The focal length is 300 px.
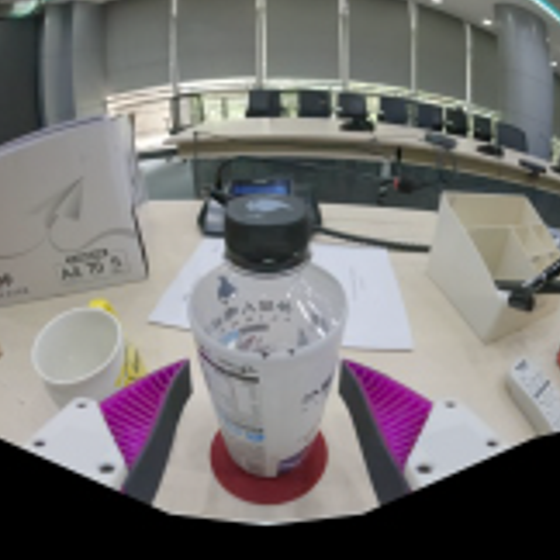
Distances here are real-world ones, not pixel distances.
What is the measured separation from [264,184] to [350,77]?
479.4 cm

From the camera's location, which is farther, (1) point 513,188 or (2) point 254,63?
(2) point 254,63

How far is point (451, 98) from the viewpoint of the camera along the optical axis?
4142 mm

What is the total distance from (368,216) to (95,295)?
19.62 inches

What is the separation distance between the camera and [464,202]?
0.353 metres

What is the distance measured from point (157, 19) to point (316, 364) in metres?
5.367

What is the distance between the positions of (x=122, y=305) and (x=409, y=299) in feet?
1.190

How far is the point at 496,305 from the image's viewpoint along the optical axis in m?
0.266

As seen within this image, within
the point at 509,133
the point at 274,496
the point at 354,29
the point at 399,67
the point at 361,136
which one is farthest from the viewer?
the point at 399,67

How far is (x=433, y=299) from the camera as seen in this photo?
14.21 inches

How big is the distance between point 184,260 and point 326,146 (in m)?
1.294

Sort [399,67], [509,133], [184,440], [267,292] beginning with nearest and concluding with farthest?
[267,292], [184,440], [509,133], [399,67]

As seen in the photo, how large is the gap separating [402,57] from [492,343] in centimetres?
546.7

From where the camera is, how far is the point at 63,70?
255.1cm

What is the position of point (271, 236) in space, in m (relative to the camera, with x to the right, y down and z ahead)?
(-0.003, -0.014, 0.098)

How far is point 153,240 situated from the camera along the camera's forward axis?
48.3cm

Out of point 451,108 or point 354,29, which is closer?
point 354,29

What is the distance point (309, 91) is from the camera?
12.343 ft

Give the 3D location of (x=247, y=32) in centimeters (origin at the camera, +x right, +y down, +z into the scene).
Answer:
(-46.9, -375.5, 344.6)

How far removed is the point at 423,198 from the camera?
1.666 m

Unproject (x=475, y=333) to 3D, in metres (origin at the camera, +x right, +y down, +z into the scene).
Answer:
(0.235, 0.070, 0.304)

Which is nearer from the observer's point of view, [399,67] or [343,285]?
[343,285]

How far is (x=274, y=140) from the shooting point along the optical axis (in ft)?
4.737
